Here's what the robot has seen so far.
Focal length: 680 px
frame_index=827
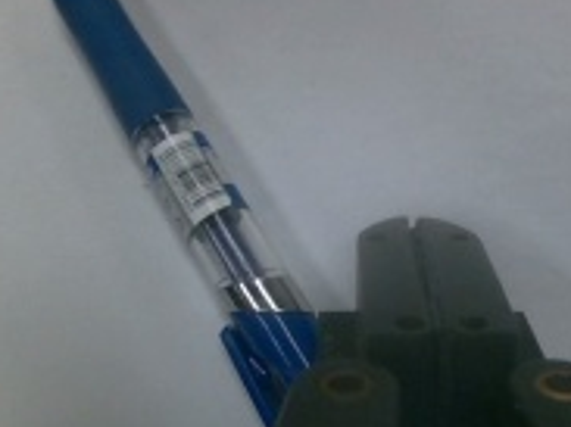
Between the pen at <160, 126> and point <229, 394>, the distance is 4.7 centimetres.
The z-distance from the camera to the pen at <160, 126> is 12.1 centimetres.
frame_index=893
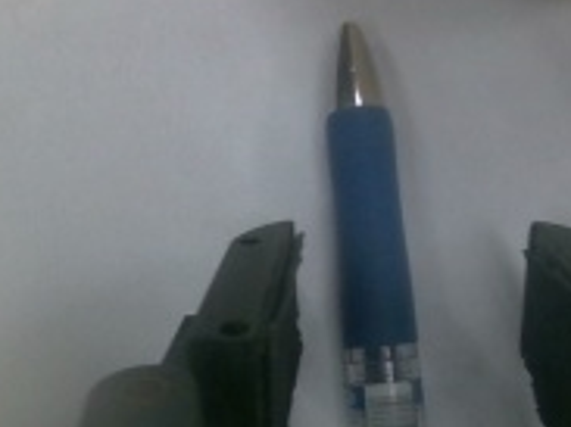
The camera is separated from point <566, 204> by 11.3 centimetres.
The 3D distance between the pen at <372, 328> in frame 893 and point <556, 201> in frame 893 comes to 4.0 centimetres.
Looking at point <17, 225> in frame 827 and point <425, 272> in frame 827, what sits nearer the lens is point <425, 272> in frame 827.
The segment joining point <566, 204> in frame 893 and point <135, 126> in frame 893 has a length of 7.6 centimetres.
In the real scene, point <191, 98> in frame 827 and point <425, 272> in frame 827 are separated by 6.5 centimetres, point to point.
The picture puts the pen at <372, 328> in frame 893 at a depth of 10.2 centimetres.
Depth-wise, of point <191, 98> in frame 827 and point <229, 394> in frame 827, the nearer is point <229, 394> in frame 827.
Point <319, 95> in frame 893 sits 12.0 centimetres from the camera.
